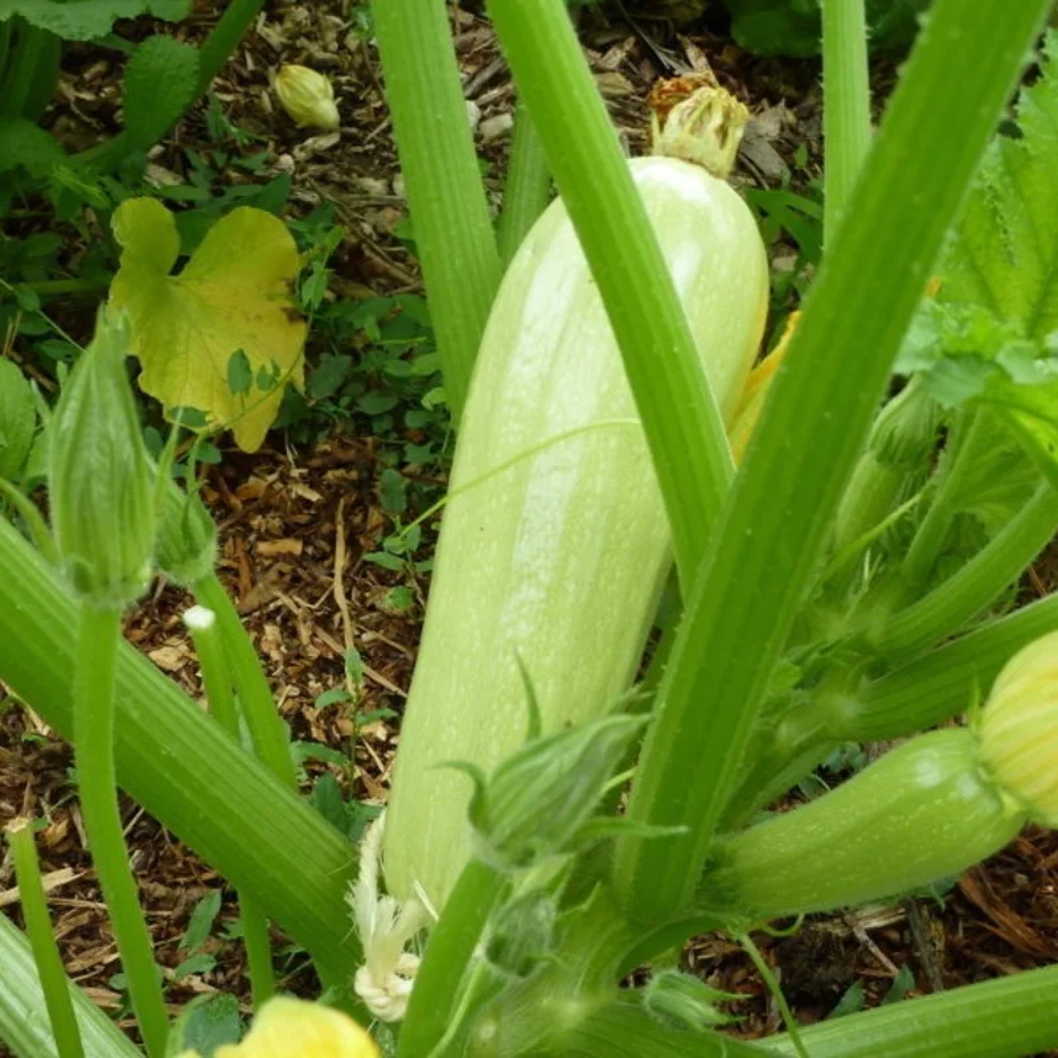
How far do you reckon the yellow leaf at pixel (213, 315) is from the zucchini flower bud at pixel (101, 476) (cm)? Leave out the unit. 41.7
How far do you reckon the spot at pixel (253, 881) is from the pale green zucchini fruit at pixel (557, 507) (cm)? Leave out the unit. 14.3
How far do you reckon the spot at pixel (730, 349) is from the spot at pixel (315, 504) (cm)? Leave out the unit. 24.1
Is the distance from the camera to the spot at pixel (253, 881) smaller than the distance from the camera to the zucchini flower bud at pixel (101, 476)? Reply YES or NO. NO
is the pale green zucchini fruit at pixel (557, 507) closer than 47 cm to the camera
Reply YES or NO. NO
